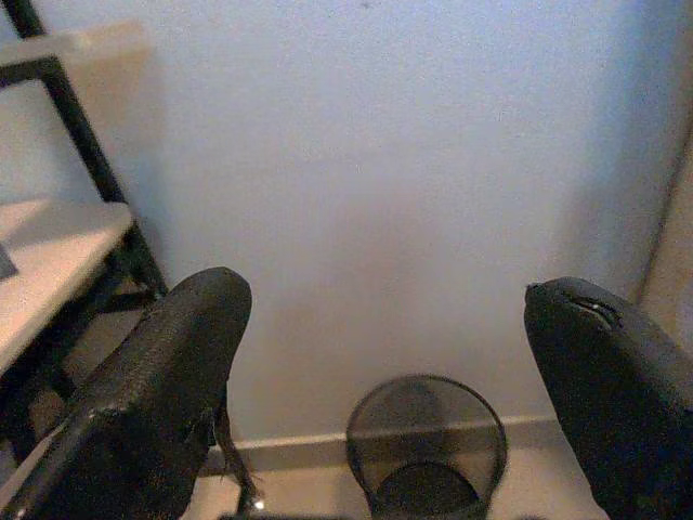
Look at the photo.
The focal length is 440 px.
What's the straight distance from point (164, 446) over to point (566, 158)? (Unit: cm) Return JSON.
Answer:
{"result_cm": 61.6}
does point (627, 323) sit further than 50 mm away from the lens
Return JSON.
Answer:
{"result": true}
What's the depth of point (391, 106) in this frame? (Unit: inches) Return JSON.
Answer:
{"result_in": 21.1}
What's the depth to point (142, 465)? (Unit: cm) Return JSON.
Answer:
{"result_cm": 6.1}
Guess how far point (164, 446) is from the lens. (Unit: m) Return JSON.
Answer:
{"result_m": 0.064}
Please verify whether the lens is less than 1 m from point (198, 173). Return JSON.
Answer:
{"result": true}
